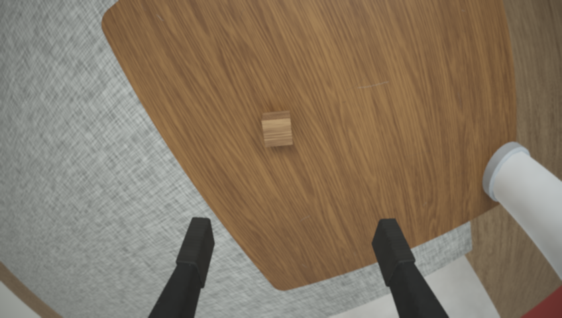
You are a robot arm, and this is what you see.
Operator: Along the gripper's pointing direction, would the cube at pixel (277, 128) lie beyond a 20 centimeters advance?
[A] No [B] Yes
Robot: [A]
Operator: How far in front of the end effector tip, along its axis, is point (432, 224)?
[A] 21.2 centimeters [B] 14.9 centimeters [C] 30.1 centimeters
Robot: [B]
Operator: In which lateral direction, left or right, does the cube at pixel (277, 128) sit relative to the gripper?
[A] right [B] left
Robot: [B]
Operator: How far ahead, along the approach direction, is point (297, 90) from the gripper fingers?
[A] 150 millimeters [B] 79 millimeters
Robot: [A]
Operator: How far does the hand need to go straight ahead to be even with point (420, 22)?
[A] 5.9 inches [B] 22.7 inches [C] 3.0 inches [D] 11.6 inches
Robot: [A]
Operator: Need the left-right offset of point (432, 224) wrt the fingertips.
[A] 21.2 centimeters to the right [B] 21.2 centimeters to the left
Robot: [A]
